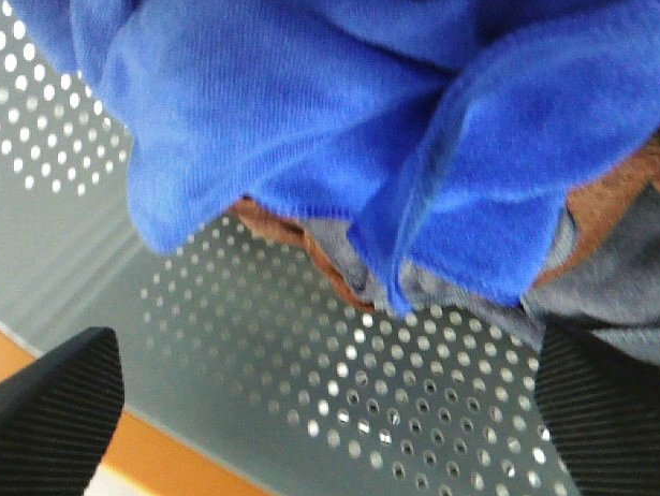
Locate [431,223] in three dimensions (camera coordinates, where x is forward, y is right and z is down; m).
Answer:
(0.199, 0.038, -0.009)

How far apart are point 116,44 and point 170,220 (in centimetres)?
6.2

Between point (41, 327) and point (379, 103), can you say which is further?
point (41, 327)

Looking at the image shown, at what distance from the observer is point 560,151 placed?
0.15 metres

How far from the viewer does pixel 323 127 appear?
0.516 feet

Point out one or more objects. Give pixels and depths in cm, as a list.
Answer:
- rusty brown cloth (622,195): 18.2 cm
- grey cloth (622,291): 20.2 cm
- towel (342,119): 15.6 cm
- perforated wall (310,367): 26.5 cm

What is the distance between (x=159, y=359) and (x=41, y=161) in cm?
11.4

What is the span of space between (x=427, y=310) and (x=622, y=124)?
158 mm

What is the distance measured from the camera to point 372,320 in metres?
0.28

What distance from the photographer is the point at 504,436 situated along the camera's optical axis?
0.24 m

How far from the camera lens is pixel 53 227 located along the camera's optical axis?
27.6 centimetres

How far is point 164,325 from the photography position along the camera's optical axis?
0.917ft

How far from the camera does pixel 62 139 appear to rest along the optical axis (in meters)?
0.27

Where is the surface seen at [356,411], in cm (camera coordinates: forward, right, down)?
(25.1, 1.2, 7.6)

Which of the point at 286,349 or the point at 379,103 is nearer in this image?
the point at 379,103

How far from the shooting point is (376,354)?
26.9 centimetres

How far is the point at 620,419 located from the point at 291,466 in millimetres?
171

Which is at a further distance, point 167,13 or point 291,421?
point 291,421
